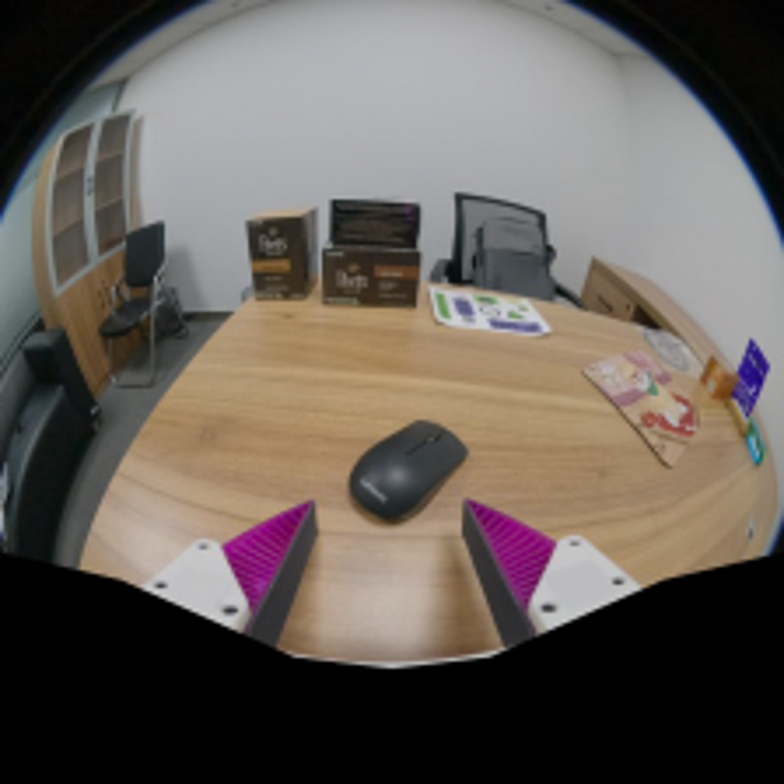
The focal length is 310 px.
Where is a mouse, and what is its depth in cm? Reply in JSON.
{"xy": [397, 477], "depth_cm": 21.5}
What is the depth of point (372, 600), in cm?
17.0
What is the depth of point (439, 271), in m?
1.005
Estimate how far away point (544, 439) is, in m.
0.287
